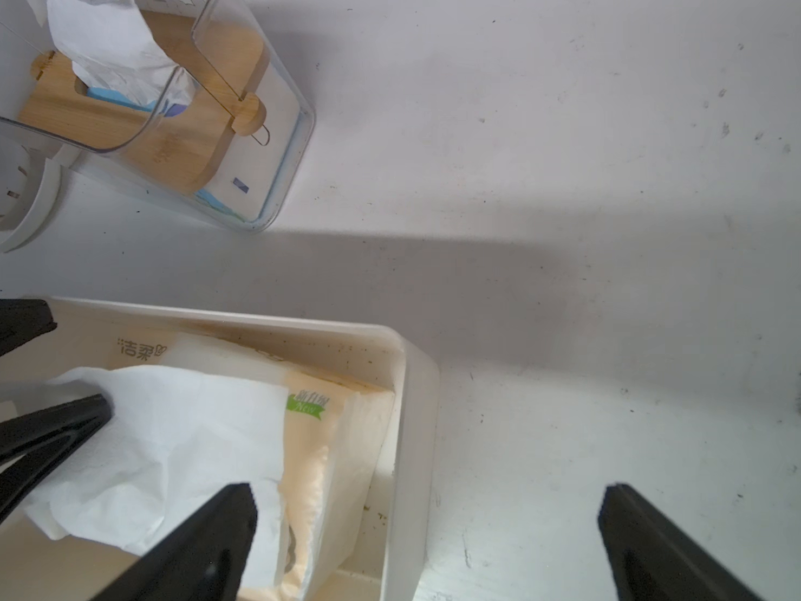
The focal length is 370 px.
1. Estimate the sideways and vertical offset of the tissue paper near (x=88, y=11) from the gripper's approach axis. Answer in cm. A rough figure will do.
To line the gripper up with the tissue paper near (x=88, y=11) in its own frame, it should move 17 cm to the left and 13 cm up.
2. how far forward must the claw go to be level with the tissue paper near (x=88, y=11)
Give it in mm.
Close to 164 mm.
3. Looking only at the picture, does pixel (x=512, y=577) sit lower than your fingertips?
Yes.
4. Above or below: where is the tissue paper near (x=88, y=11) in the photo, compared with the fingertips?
The tissue paper near (x=88, y=11) appears above the fingertips in the photo.
